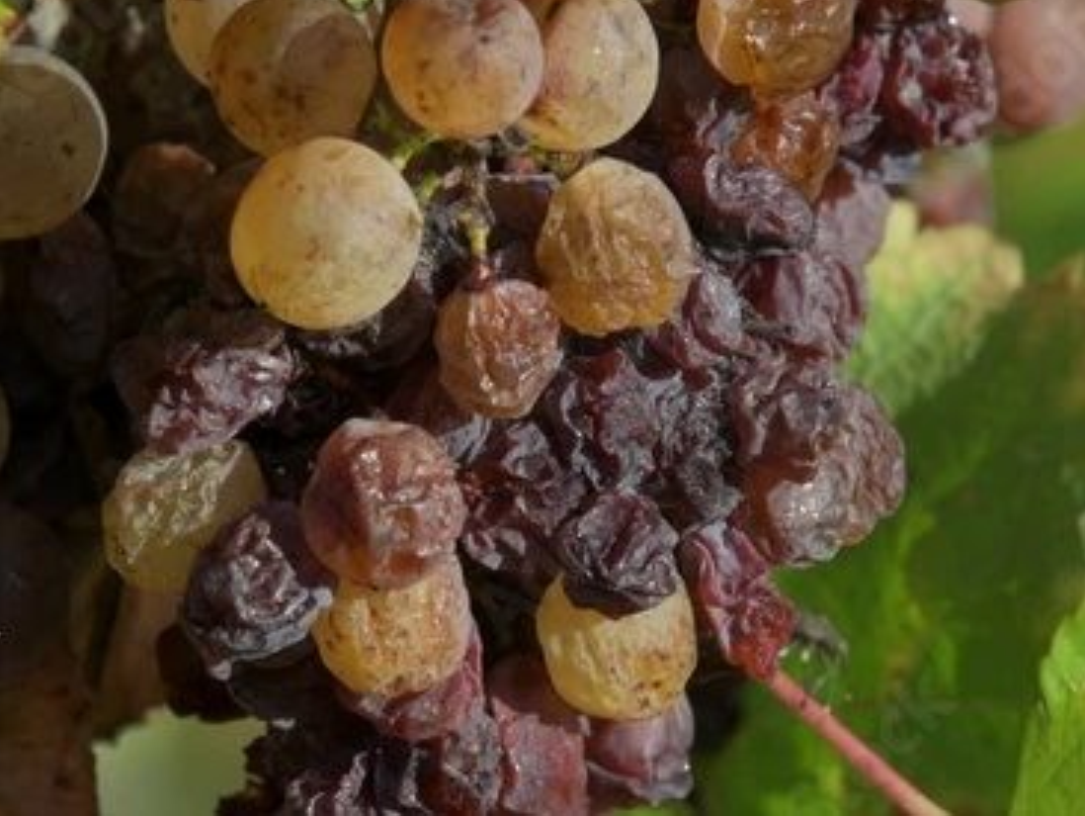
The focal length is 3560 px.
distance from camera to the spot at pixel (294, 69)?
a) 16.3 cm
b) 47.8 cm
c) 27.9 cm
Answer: c
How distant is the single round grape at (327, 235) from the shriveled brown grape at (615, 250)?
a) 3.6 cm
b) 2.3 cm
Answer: b
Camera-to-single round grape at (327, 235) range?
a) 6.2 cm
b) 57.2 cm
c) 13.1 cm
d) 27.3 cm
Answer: d
